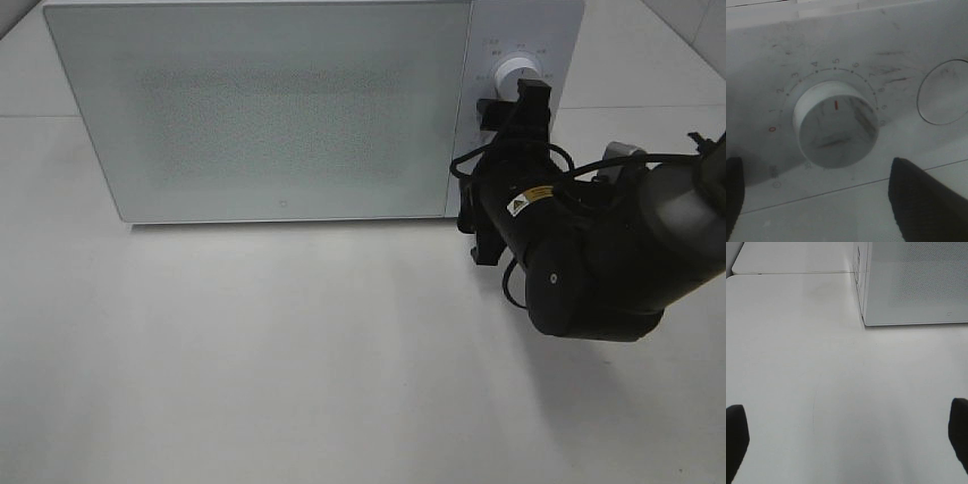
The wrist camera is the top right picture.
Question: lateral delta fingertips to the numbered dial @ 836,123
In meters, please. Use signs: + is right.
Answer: 0.008

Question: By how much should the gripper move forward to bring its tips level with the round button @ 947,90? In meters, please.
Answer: 0.023

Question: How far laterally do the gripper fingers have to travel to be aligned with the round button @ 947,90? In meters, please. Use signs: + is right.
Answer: 0.068

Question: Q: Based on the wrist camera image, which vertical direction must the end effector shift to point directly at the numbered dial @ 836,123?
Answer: up

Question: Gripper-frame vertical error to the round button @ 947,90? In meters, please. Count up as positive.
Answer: 0.035

